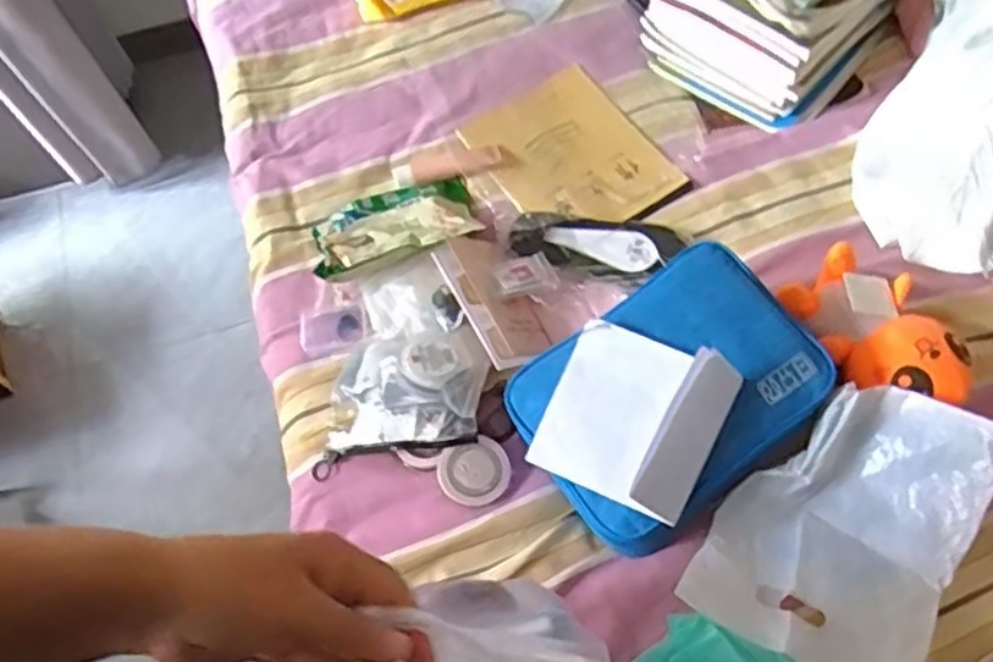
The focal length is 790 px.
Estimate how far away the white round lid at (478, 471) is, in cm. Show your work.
Opposite edges: (435, 471), (512, 471)
Real span ≈ 7.5 cm
Span in the image = 512 − 435 = 77 px
Distance from the camera = focal length × real span / span in the image = 790 × 7.5 / 77 = 76.9 cm
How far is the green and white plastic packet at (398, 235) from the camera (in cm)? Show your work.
Opposite edges: (314, 268), (473, 208)
Real span ≈ 18.8 cm
Span in the image = √((473 − 314)² + (268 − 208)²) = 170 px
Distance from the camera = focal length × real span / span in the image = 790 × 18.8 / 170 = 87.4 cm
